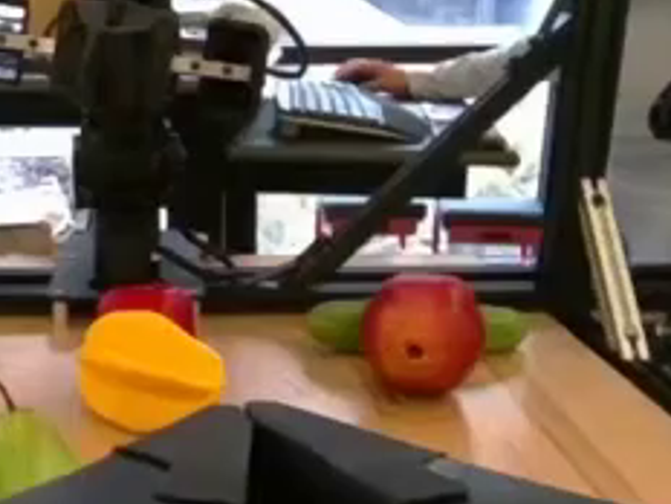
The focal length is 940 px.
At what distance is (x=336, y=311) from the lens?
779mm

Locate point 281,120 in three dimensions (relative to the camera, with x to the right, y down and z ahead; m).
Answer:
(-0.080, -0.185, 1.337)

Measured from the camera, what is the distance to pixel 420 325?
26.36 inches

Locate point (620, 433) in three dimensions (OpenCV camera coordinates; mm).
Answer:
(184, 121, 663)

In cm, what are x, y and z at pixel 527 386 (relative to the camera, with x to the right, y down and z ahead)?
(13.9, 10.1, 73.7)

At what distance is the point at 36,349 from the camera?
0.718m

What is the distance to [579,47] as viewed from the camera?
34.11 inches

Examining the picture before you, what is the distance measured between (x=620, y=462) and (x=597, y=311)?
31.9 cm

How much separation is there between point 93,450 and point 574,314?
0.518 meters

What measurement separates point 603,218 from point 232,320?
0.339 metres

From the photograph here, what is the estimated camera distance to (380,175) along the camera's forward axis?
1354 mm

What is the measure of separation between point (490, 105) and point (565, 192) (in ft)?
0.366

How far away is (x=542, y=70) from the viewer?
861mm

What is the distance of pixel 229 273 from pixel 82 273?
0.135m

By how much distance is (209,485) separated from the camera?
82 millimetres

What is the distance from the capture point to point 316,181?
1.333 m

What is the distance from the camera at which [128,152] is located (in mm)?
722
